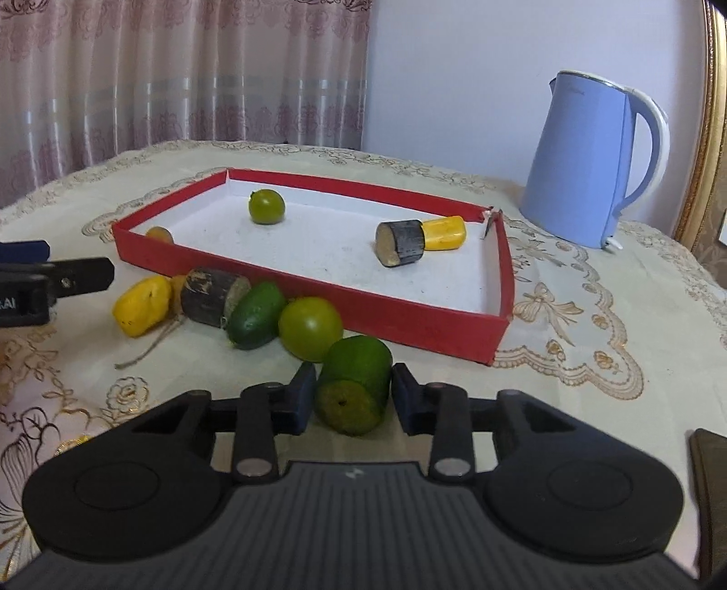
Input: Where along the depth axis is the cucumber near (254, 315), counting from the camera? I need it in cm. A rough figure will do.
Output: 18 cm
Input: camera to the red tray near (317, 290) distance pls
I need it in cm. A rough figure will do.
Output: 19 cm
Input: Give the pixel coordinates of a green tomato.
Output: (311, 327)
